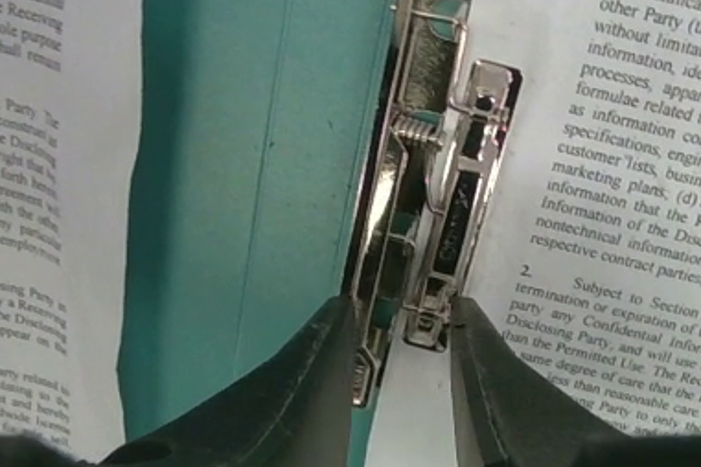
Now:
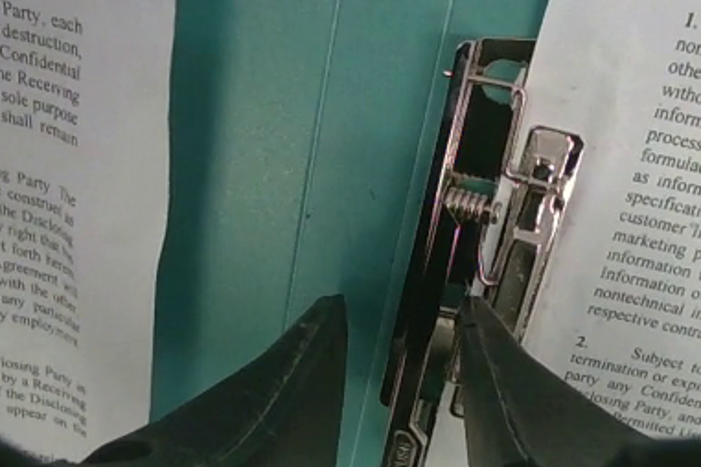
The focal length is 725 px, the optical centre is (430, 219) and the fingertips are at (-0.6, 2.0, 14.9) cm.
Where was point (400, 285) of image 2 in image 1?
[353, 214]
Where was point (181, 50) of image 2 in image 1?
out of view
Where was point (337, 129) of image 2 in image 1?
[297, 60]
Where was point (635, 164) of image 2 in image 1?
[571, 97]
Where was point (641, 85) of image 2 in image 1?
[574, 21]
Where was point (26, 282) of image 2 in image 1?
[13, 205]
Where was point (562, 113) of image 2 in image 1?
[501, 47]
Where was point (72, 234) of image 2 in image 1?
[55, 156]
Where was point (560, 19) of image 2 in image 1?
out of view
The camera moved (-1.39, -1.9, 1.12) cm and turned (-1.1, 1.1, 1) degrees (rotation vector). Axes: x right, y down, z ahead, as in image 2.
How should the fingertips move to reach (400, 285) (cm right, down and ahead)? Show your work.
Same point in image 1: (353, 214)
Lens distortion: small
Without the rotation = (353, 214) rotated by (1.1, -1.1, -1) degrees = (339, 202)
Parallax in y = 202 - 285 = -83 px
Pixels from centre = 202 - 219 = -17 px
Depth = (focal length * move down - pixels from centre * move ahead) / parallax = (725 * (-1.9) - (-17) * 1.12) / (-83) = (-1377.5 - (-19.04)) / (-83) = -1358.46 / (-83) = 16.4 cm
Right of the camera = (x - centre x) * depth / focal length = (400 - 430) * 16.4 / 725 = -0.7 cm
Down from the camera = (y - centre y) * depth / focal length = (285 - 219) * 16.4 / 725 = 1.5 cm
Offset = (right, down, depth) - fingertips = (-0.7, 1.5, 16.4) - (-0.6, 2.0, 14.9) = (-0.1, -0.5, 1.5) cm
Would closing now pinch that exact spot? maybe
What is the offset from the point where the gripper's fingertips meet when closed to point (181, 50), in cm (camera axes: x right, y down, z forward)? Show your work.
Same point in image 1: out of view, so can't triangulate
Depth ~ 13.8 cm
Right of the camera = (x - centre x) * depth / focal length = (181 - 430) * 13.8 / 725 = -4.7 cm
Down from the camera = (y - centre y) * depth / focal length = (50 - 219) * 13.8 / 725 = -3.2 cm
Offset = (right, down, depth) - fingertips = (-4.7, -3.2, 13.8) - (-0.6, 2.0, 14.9) = (-4.1, -5.2, -1.1) cm
Would closing now pinch that exact spot? no
